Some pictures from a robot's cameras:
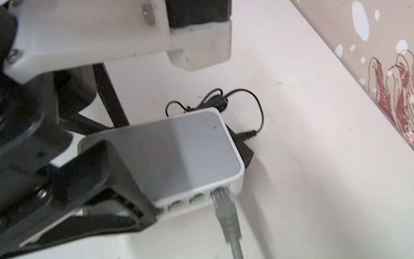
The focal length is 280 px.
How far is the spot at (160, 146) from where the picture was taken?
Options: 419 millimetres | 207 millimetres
207 millimetres
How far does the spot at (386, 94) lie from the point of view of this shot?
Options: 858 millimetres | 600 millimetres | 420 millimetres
420 millimetres
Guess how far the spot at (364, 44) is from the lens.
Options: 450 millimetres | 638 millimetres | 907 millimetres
450 millimetres
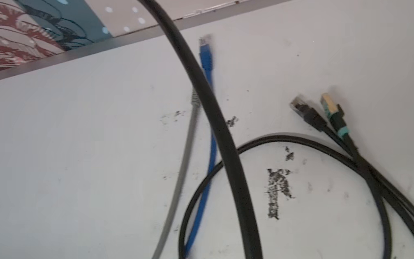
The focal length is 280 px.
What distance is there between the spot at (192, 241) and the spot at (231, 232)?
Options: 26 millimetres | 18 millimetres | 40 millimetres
40 millimetres
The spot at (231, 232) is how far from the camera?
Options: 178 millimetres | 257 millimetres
257 millimetres
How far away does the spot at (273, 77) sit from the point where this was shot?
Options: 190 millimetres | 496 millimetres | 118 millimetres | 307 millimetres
307 millimetres
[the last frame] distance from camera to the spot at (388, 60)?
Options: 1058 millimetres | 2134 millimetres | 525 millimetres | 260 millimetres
260 millimetres
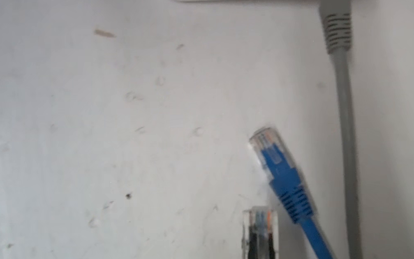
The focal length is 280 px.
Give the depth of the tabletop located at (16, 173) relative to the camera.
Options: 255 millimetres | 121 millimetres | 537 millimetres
121 millimetres
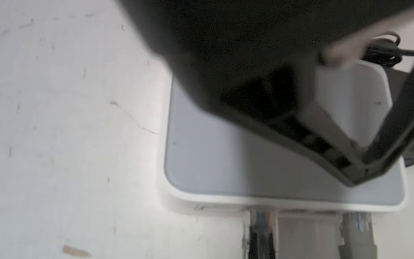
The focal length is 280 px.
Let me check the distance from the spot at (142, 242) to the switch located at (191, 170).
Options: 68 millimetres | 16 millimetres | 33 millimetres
33 millimetres
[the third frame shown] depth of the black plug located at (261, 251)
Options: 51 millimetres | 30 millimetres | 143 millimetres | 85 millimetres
85 millimetres
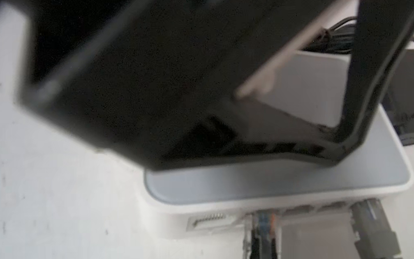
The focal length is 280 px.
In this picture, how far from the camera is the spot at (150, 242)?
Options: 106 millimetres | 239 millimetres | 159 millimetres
106 millimetres
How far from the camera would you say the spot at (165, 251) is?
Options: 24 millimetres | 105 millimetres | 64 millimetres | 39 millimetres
105 millimetres
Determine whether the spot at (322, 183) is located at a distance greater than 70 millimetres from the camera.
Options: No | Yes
Yes
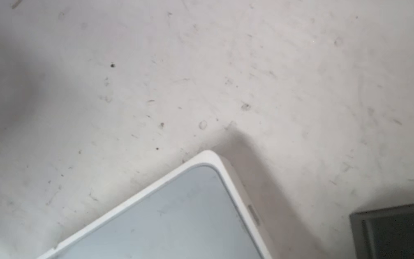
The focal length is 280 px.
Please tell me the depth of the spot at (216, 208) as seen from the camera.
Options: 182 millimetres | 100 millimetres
100 millimetres
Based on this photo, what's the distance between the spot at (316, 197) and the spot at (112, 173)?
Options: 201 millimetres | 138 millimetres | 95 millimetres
95 millimetres
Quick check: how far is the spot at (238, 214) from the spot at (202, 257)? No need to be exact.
19 millimetres.
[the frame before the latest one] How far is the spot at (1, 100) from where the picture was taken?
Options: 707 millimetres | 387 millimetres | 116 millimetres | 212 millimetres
116 millimetres
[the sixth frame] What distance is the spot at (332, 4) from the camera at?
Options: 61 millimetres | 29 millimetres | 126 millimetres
126 millimetres
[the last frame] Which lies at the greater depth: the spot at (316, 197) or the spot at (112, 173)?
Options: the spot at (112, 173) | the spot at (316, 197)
the spot at (112, 173)
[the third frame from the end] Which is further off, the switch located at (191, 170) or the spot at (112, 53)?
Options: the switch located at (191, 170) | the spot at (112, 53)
the spot at (112, 53)
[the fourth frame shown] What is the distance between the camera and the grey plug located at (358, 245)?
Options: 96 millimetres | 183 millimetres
96 millimetres
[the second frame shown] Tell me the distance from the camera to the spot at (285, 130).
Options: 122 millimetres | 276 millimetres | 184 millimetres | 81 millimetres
276 millimetres
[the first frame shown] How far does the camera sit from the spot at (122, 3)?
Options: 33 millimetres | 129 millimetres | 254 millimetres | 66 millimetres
129 millimetres
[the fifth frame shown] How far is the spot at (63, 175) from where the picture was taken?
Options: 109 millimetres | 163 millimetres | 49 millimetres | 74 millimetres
109 millimetres
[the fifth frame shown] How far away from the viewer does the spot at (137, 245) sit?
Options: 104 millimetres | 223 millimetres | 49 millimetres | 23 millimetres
104 millimetres
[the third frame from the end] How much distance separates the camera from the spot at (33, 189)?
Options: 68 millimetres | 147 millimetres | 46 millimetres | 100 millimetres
100 millimetres
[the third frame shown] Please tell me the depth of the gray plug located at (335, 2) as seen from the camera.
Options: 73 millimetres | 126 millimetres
126 millimetres
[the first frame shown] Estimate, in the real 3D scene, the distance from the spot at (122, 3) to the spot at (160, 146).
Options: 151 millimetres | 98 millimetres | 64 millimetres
98 millimetres
